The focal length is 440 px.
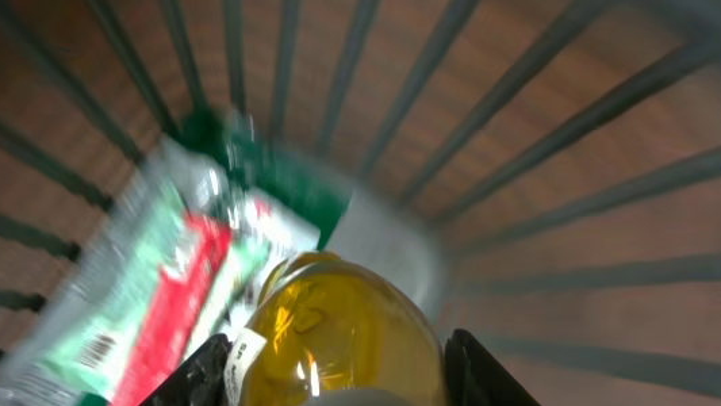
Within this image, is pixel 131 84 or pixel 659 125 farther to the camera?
pixel 131 84

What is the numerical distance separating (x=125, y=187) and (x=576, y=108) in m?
0.267

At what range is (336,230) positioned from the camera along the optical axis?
32.7cm

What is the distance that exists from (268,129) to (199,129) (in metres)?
0.048

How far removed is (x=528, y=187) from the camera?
226mm

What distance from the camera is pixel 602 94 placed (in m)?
0.168

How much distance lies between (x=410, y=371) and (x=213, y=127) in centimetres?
26.2

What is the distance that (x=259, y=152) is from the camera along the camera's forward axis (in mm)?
318

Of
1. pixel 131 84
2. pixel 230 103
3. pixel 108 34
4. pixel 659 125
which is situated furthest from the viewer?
pixel 230 103

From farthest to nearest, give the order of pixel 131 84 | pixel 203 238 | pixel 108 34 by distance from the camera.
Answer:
pixel 203 238, pixel 131 84, pixel 108 34

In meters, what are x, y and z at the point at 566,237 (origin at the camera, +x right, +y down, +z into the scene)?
(0.098, 0.017, 0.214)

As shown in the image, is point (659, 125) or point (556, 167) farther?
point (556, 167)

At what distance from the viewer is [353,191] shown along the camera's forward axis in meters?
0.334

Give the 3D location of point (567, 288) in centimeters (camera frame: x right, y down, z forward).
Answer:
(9.7, 4.0, 21.0)

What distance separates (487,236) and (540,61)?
4.89 inches

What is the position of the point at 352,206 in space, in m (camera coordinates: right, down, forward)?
(-0.007, 0.003, 0.334)

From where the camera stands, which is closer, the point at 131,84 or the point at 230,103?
the point at 131,84

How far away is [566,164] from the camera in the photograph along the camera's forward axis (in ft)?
0.658

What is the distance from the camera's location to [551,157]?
0.205 meters

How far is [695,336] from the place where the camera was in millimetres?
153

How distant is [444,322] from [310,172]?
14.3 cm

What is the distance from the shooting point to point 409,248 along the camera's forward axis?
1.098 ft
